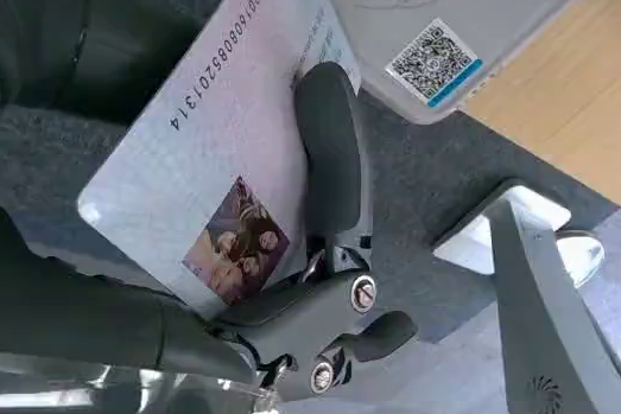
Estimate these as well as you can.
Does the QR label measure less than 0.04 m from side to side? Return a boolean.
true
Checking: how far is the QR label from my camera right now?
0.164 m
